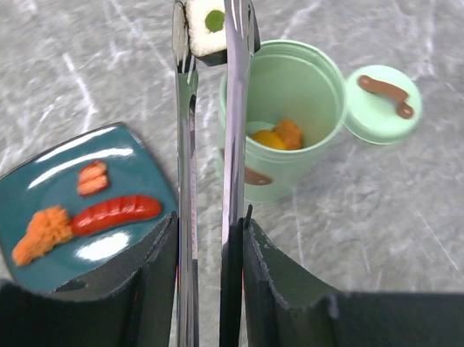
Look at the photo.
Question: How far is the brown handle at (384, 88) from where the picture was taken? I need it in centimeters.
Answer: 42.8 cm

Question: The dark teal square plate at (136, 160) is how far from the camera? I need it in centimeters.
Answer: 39.5 cm

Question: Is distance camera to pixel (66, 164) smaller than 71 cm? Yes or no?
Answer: Yes

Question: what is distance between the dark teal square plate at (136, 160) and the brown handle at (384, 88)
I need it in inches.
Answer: 12.4 in

